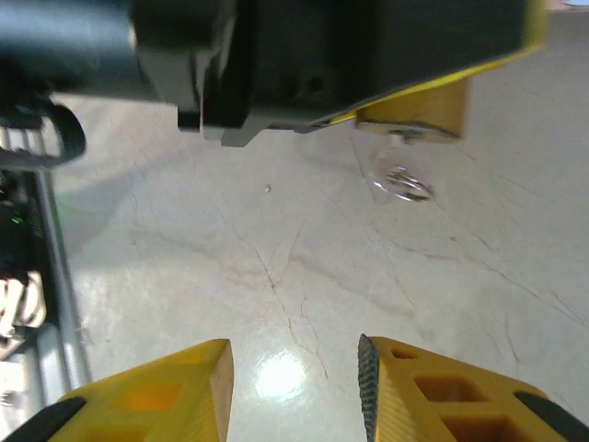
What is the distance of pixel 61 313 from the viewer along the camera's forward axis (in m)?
0.272

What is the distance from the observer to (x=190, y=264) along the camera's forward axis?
21.9 cm

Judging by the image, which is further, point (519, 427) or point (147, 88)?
point (147, 88)

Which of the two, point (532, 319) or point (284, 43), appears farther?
point (532, 319)

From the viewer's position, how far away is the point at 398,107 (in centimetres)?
9.1

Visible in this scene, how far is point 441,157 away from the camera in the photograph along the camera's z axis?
161 millimetres

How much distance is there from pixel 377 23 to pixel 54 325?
0.306 metres

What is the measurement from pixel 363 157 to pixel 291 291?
0.076 meters

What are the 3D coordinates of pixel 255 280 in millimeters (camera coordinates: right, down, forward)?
(-19, 31, 194)

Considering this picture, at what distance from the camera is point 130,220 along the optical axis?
0.258 metres

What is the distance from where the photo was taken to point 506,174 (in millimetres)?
146

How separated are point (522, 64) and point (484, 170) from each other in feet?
0.161

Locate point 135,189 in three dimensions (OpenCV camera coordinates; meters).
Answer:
(-0.113, -0.024, 0.263)

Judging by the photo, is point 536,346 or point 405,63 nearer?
point 405,63

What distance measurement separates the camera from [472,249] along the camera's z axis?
5.74 inches

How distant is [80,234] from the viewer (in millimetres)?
284

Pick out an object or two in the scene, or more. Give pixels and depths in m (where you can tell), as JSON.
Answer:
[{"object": "small silver key", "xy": [408, 183]}, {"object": "brass padlock", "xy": [414, 110], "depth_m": 0.092}]

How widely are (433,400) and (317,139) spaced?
0.148 meters
